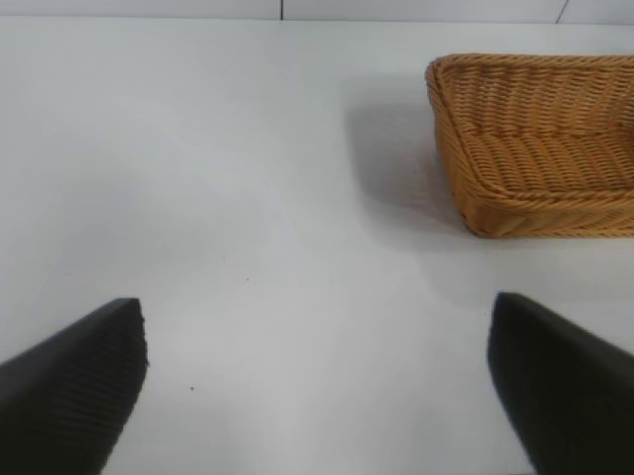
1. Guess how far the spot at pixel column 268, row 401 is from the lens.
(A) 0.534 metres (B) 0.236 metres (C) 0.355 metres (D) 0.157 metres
C
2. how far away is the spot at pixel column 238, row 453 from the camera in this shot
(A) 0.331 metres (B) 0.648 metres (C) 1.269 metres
A
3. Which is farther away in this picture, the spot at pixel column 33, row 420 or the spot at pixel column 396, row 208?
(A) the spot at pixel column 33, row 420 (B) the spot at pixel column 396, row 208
B
